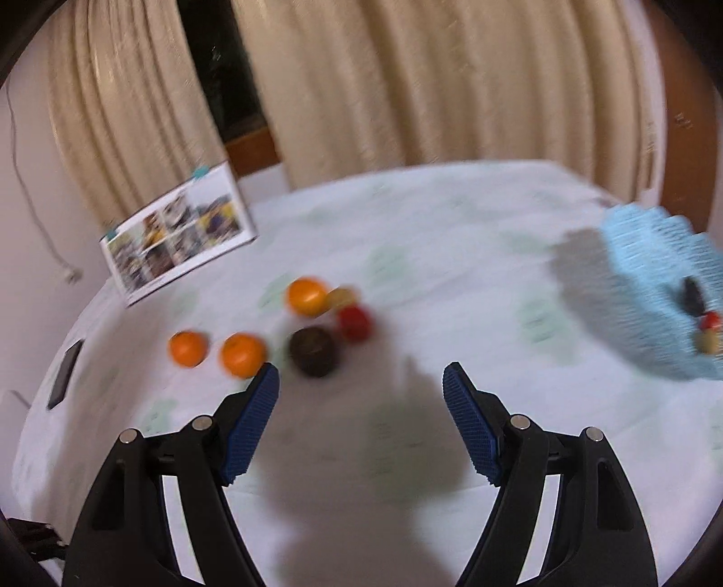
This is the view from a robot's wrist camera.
(1) How much is the distance from the surface at (570, 349) to the surface at (343, 160) (cm)? Tell me briefly.
Solution: roughly 66.0 cm
(2) How much is the distance from the surface at (403, 345) to the surface at (349, 393) (cm)? Tell me briefly.
Solution: roughly 5.4 cm
(3) How much is the distance from the surface at (515, 136) to the surface at (353, 472) (cm)? Tell me briefly.
Solution: roughly 87.5 cm
(4) What distance separates the surface at (403, 345) from the camera (cm)? Tell me briefly.
Solution: 20.2 cm from the camera.
(5) The surface at (226, 266) closer than the surface at (343, 160)?
Solution: Yep
